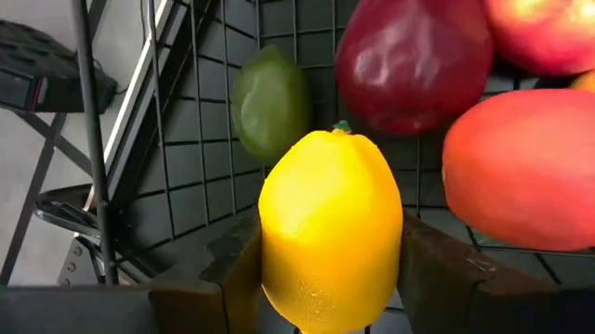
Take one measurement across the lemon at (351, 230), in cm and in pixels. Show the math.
True span ≈ 4.1 cm
Edges: (262, 235), (402, 228)
Span in the image = √((402 − 262)² + (235 − 228)²) = 140 px
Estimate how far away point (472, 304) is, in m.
0.064
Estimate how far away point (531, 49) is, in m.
0.137
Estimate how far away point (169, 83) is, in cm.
24.4
